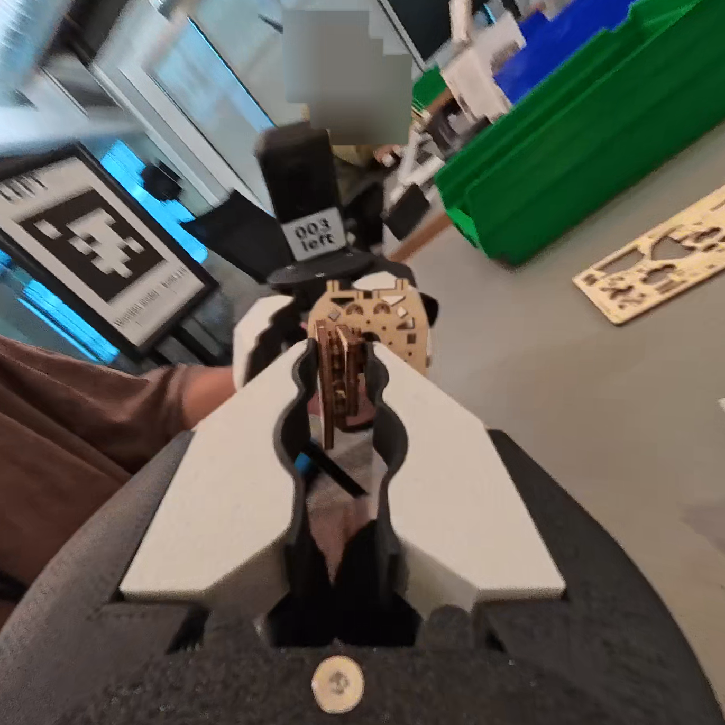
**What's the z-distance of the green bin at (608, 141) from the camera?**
Roughly 41.6 cm from the viewpoint.

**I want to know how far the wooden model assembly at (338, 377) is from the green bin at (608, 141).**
About 41.4 cm.

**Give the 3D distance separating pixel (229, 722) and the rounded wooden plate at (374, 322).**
About 12.2 cm.

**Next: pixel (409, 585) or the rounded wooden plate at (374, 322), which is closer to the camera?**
Pixel (409, 585) is closer to the camera.

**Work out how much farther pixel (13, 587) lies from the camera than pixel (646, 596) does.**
Around 18.7 cm, I think.

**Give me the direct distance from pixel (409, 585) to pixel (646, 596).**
Estimated: 3.5 cm.

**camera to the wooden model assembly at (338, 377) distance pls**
It's about 14.3 cm away.

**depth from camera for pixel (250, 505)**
Close to 7.5 cm.

